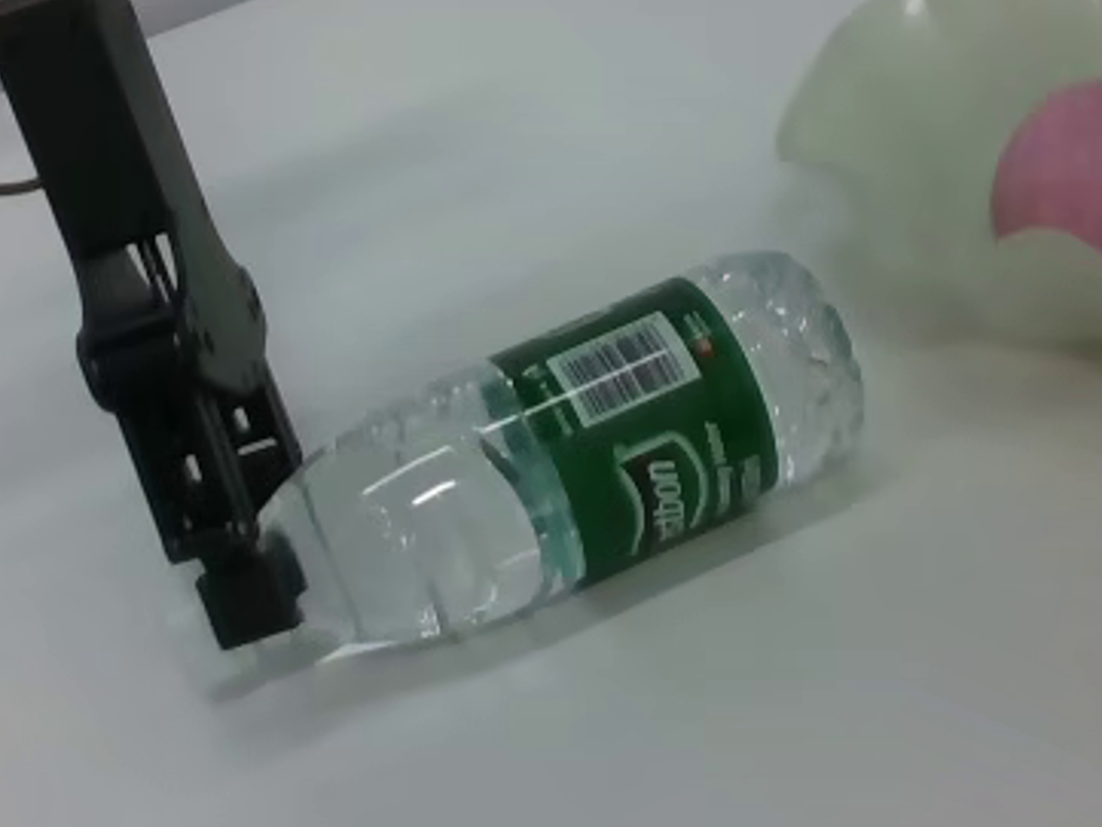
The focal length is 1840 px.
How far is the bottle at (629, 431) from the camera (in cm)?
45.6
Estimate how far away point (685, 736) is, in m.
0.416
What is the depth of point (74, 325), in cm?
64.1
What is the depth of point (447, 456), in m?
0.433
